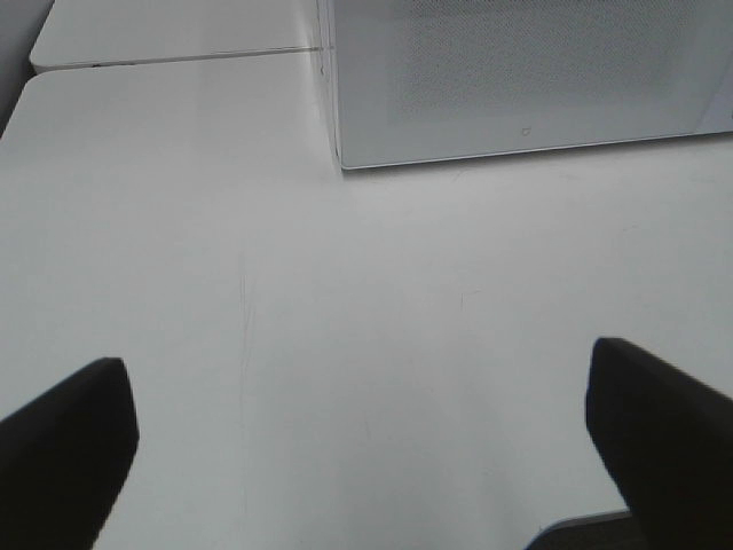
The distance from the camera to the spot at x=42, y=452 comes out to 3.5 inches.
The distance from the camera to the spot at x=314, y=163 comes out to 22.1 inches.
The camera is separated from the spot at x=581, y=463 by 14.3 inches.
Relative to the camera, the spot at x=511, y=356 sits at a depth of 16.3 inches.
